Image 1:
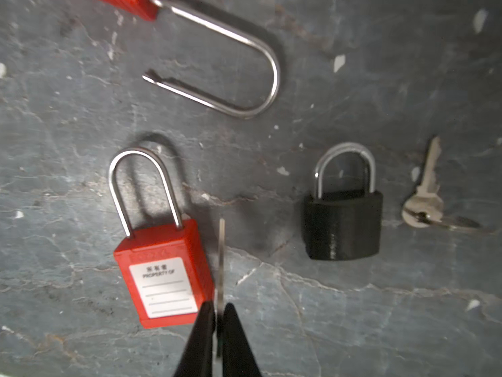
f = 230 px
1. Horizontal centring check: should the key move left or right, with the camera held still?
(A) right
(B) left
B
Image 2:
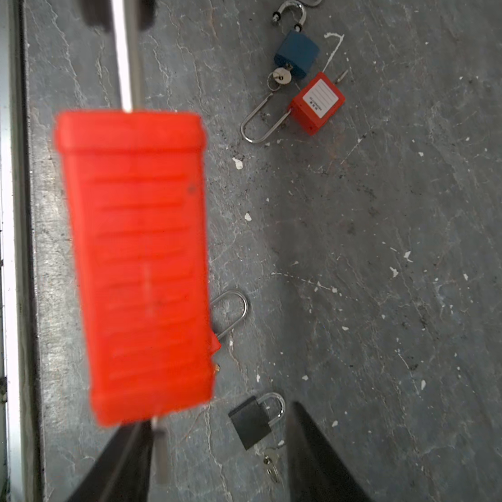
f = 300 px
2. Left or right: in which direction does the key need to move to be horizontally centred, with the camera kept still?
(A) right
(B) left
A
